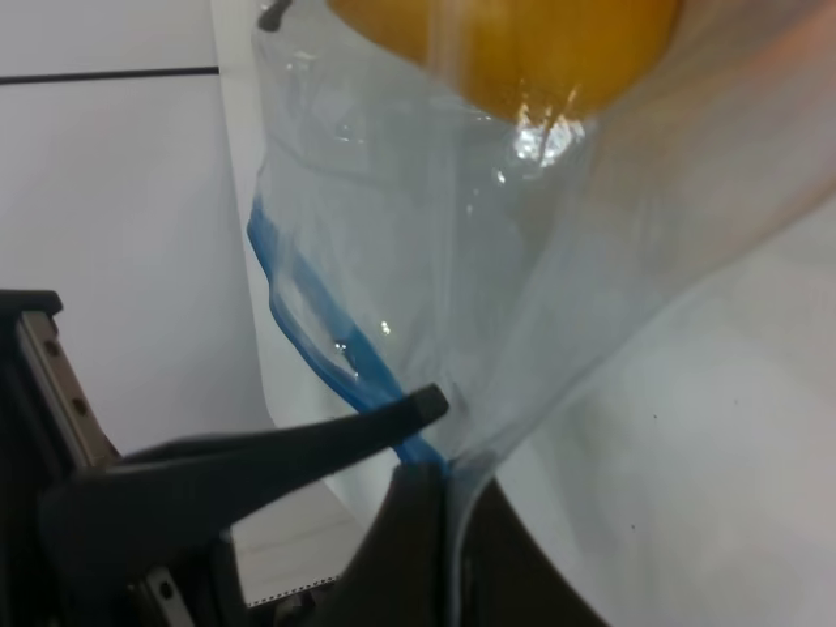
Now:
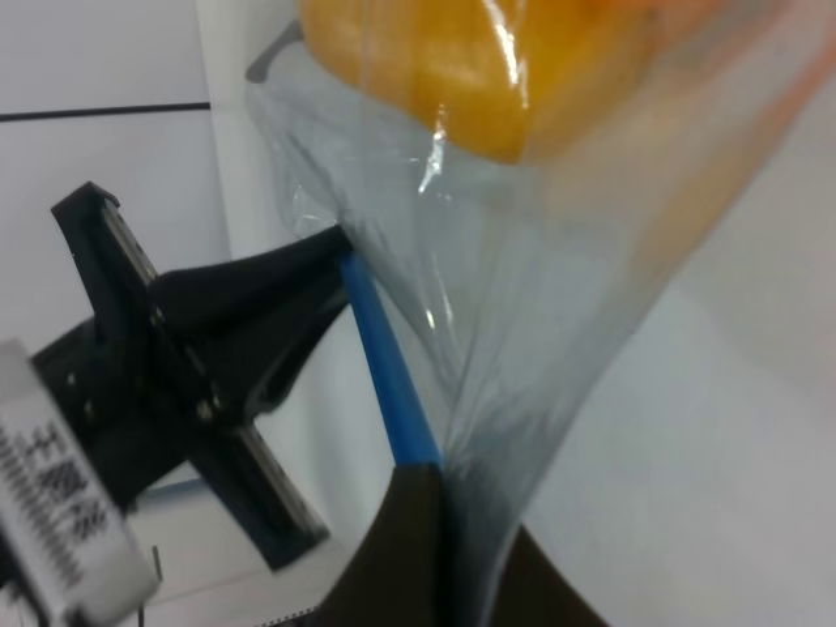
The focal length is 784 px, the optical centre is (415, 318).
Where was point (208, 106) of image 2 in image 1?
[216, 70]
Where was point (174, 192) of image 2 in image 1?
[183, 159]
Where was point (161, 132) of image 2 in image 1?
[170, 96]
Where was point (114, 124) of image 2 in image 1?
[121, 87]
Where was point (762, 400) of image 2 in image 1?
[833, 376]
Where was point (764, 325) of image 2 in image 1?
out of view
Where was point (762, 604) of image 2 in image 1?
[822, 594]
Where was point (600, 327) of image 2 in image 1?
[648, 296]
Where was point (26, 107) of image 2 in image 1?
[31, 68]
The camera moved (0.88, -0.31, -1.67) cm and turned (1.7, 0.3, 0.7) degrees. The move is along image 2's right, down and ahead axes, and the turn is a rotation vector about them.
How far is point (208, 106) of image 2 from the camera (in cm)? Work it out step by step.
Match in image 1: (216, 70)
Lens distortion: small
Corrected for the turn = (216, 70) rotated by (-1.7, -0.3, -0.7) degrees = (211, 97)
Shift in y = 97 − 106 = -9 px, too small to triangulate
Estimated depth ≈ 71.0 cm
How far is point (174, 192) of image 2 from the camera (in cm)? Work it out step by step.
Match in image 1: (183, 159)
Lens distortion: small
Corrected for the turn = (183, 159) rotated by (-1.7, -0.3, -0.7) degrees = (178, 186)
Shift in y = 186 − 192 = -6 px, too small to triangulate
Estimated depth ≈ 71.8 cm
